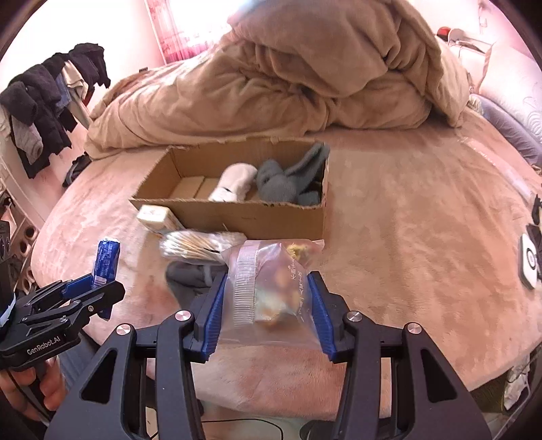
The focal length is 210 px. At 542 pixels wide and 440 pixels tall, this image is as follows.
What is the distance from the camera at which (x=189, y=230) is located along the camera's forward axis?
203 mm

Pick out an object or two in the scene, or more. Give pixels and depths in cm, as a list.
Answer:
- grey sock (193, 273): 20.5 cm
- white sock (233, 182): 27.3 cm
- small cream carton (154, 217): 21.6 cm
- heaped tan duvet (305, 78): 32.3 cm
- open cardboard box (236, 217): 21.6 cm

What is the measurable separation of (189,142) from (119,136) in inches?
12.41

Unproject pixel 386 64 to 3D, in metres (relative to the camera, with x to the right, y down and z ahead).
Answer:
(0.238, -0.317, 0.279)

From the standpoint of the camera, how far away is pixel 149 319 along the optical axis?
206 millimetres

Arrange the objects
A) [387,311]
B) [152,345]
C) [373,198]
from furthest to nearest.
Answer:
[373,198] > [387,311] > [152,345]

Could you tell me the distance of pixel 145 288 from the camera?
0.230 meters

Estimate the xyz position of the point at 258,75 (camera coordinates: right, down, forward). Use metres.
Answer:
(-0.020, -0.315, 0.368)

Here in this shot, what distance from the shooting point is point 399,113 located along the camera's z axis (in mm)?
353

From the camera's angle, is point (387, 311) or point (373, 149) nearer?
point (387, 311)

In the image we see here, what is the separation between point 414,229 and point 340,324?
0.715 ft

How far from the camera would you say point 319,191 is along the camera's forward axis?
0.835 ft

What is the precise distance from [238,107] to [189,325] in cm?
40.7

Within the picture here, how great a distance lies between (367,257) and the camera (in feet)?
0.690

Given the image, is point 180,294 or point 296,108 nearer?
point 180,294

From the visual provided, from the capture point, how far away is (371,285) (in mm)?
189

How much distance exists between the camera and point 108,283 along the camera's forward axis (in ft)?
0.450

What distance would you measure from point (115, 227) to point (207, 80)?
0.337 metres
